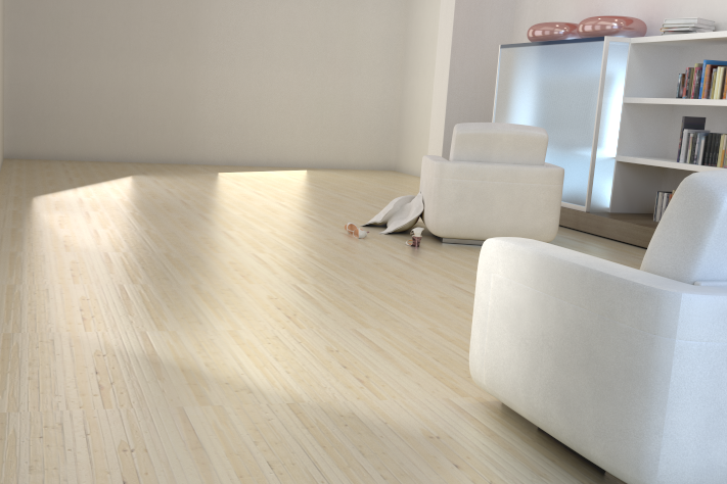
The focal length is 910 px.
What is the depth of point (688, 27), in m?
6.851
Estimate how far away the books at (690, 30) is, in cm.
686.0
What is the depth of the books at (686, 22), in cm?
685.9
